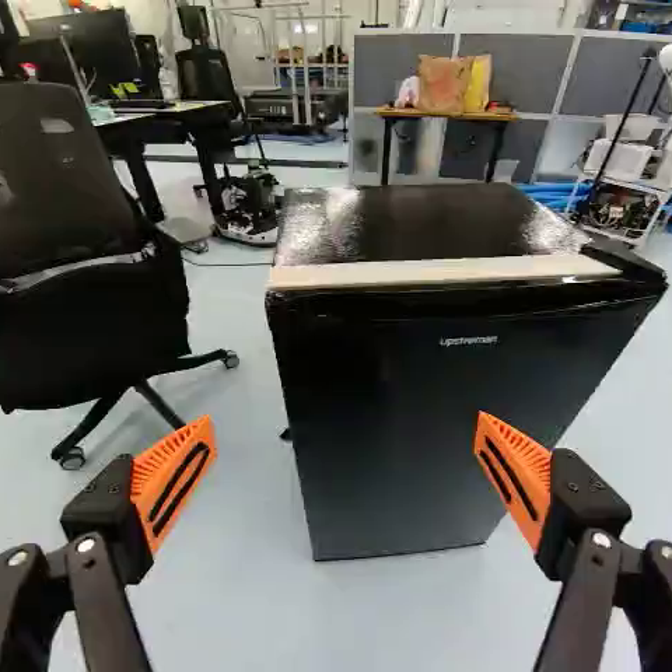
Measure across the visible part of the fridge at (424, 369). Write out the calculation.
True size ≈ 44.5 cm
Endpoints: (281, 377), (615, 360)
Size in pixels = sqrt((615 - 281)^2 + (377 - 360)^2) = 334 px
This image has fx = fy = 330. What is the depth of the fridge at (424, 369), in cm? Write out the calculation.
Depth = focal length * true size / size in pixels = 330 * 44.5 / 334 = 44.0 cm
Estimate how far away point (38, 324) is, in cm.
83.1
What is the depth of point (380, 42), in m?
2.508
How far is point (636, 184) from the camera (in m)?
2.191
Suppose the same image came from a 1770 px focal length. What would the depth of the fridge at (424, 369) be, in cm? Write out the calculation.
Depth = focal length * true size / size in pixels = 1770 * 44.5 / 334 = 235.8 cm
